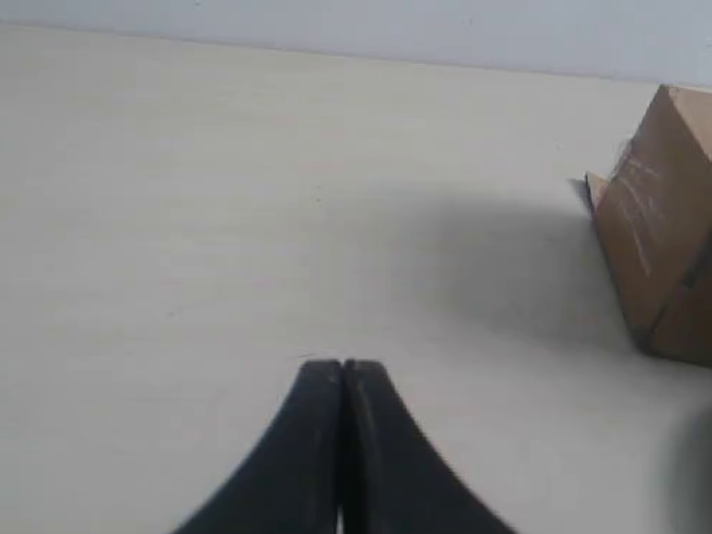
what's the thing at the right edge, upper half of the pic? a cardboard box
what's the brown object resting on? a pale flat surface
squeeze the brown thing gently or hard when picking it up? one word gently
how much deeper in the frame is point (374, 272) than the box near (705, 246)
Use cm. 6.9
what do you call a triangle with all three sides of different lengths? scalene triangle
